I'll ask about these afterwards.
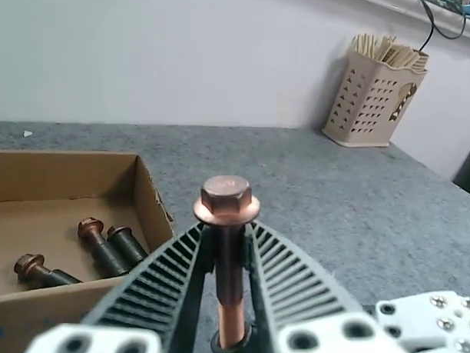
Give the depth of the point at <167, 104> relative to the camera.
About 500 mm

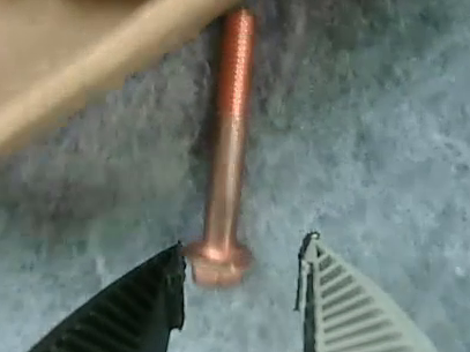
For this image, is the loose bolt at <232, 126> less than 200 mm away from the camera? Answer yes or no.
Yes

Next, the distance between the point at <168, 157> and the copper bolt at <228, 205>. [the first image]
About 332 mm

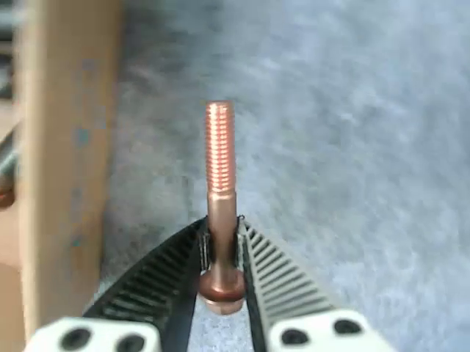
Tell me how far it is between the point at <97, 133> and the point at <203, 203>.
About 54 mm

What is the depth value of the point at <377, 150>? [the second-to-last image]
About 147 mm

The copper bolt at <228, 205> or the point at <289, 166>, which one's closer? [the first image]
The copper bolt at <228, 205>

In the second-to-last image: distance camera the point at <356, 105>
About 144 mm

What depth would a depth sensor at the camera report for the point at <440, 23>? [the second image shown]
About 139 mm

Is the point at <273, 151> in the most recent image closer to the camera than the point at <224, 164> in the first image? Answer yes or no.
Yes

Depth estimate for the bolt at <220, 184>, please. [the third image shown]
About 113 mm

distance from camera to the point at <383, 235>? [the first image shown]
About 418 mm

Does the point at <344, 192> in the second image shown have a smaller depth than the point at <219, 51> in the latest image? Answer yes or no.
No

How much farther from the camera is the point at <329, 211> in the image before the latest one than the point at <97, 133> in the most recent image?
25 mm

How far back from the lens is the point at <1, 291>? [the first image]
About 226 mm

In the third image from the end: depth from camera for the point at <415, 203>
About 517 mm

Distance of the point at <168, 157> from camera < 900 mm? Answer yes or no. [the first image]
Yes

